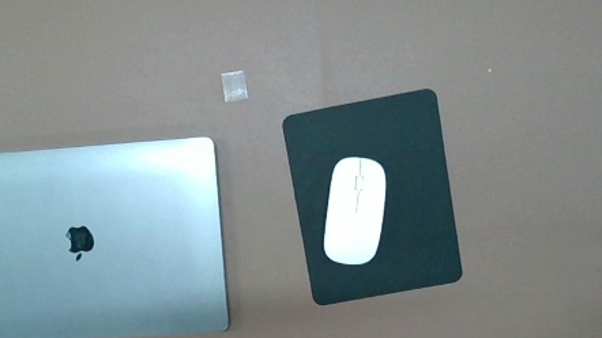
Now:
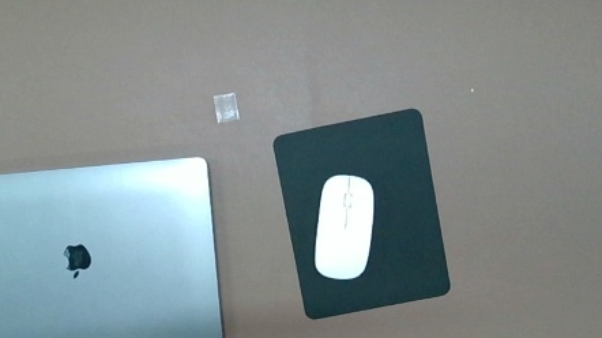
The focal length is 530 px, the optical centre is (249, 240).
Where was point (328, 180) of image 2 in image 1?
[339, 162]
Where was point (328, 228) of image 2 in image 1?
[338, 211]
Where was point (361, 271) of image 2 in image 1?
[371, 257]
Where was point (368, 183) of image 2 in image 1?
[380, 165]
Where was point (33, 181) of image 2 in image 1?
[34, 161]
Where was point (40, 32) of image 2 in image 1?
[41, 5]
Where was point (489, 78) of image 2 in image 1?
[507, 57]
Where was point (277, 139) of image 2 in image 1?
[286, 119]
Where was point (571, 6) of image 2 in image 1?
out of view
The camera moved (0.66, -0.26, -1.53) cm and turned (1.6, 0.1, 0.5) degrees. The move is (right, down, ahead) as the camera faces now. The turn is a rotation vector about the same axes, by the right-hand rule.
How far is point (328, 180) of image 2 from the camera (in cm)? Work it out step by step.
Same point in image 1: (339, 162)
Lens distortion: small
With the camera's turn undone = (339, 162) rotated by (-1.6, -0.1, -0.5) degrees = (337, 176)
Shift in x = 337 - 328 = 9 px, too small to triangulate
Depth ≈ 57.8 cm
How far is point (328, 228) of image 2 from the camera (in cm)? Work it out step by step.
Same point in image 1: (338, 211)
Lens distortion: small
With the camera's turn undone = (338, 211) rotated by (-1.6, -0.1, -0.5) degrees = (337, 225)
Shift in x = 337 - 328 = 9 px, too small to triangulate
Depth ≈ 58.3 cm
